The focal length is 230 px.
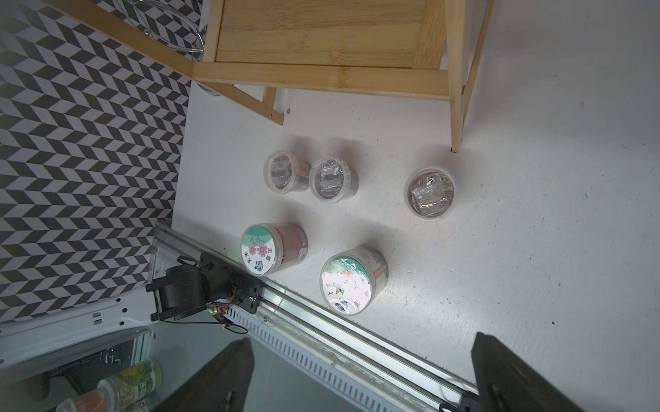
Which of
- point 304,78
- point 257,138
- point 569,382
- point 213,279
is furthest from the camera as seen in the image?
point 257,138

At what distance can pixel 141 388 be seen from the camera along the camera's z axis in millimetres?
561

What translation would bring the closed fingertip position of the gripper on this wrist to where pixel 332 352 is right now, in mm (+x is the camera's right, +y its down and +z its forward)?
(-29, 180, 321)

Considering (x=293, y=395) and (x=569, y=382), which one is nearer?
(x=569, y=382)

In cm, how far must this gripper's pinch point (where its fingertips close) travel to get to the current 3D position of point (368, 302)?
22.5

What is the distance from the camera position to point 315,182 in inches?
14.34

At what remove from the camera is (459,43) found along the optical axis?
123 mm

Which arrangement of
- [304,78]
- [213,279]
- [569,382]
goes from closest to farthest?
[304,78] → [569,382] → [213,279]

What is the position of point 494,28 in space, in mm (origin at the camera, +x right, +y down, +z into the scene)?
(201, -244, 320)

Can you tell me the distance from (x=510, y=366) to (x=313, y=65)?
26.1cm

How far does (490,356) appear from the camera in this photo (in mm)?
79

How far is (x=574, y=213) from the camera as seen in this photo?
289 mm

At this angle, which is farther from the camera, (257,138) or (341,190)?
(257,138)

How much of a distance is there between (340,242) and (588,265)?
1.104 feet

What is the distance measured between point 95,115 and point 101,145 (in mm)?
54

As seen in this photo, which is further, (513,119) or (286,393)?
(286,393)

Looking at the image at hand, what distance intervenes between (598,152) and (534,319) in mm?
211

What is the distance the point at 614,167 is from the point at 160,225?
0.88m

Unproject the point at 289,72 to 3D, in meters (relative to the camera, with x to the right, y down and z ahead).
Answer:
(-0.062, -0.143, 0.244)

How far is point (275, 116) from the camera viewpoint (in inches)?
17.36

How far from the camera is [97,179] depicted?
49.0 centimetres

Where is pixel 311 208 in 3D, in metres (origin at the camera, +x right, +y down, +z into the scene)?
(-0.069, -0.013, 0.439)

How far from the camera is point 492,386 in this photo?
7.8cm

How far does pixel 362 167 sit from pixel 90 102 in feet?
1.81

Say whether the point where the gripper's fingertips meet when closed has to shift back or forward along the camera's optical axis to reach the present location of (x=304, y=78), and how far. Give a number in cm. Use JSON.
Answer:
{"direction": "forward", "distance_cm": 14.1}

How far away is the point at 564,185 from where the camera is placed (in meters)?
0.29

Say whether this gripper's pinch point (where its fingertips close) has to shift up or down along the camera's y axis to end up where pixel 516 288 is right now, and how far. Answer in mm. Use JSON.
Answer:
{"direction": "down", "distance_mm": 40}
